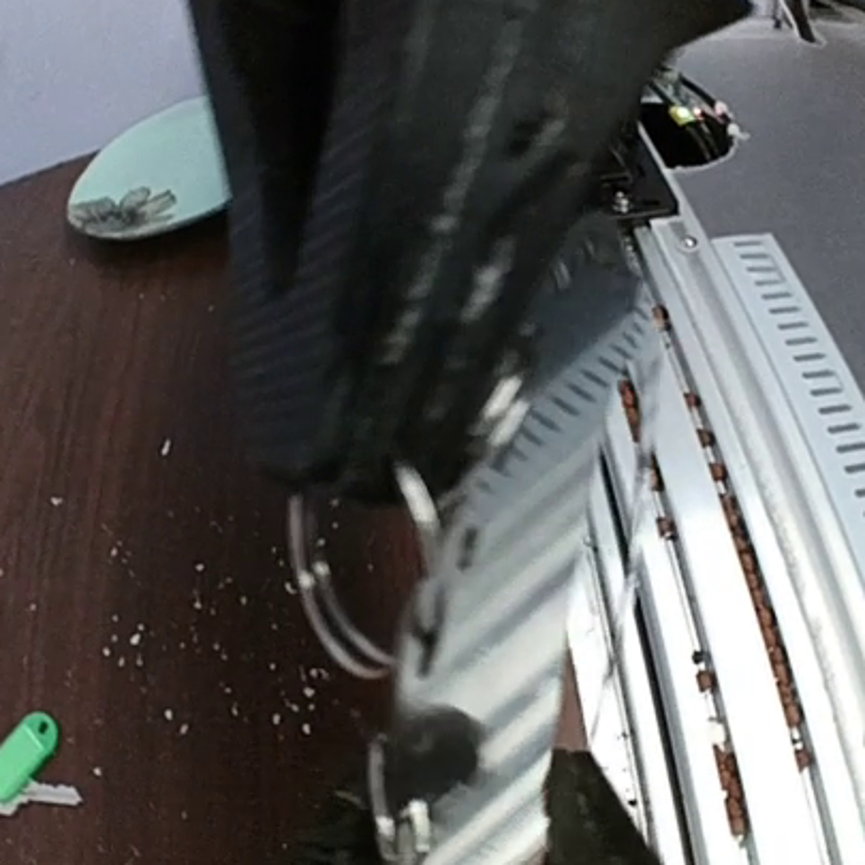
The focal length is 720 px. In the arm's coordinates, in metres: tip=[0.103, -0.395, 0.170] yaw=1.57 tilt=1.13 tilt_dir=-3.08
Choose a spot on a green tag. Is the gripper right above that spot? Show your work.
Green tag: pixel (30, 744)
Spot straight below the gripper: (537, 857)
Error right in the image ≈ -0.215 m
Error up in the image ≈ 0.028 m
Image right, in the arm's axes = (cos(yaw), sin(yaw)) = (cos(1.57), sin(1.57)) = (0.001, 1.000)
Image up, in the arm's axes = (-sin(yaw), cos(yaw)) = (-1.000, 0.001)
Move = error right · image right + error up · image up = -0.215 · (0.001, 1.000) + 0.028 · (-1.000, 0.001) = (-0.028, -0.215) m
Goal = tip + move = (0.103, -0.395) + (-0.028, -0.215) = (0.075, -0.610) m
Distance to move = √((-0.028)² + (-0.215)²) = 0.217 m
Lined up (within 0.02 m)? 0.217 ≥ 0.02, so no
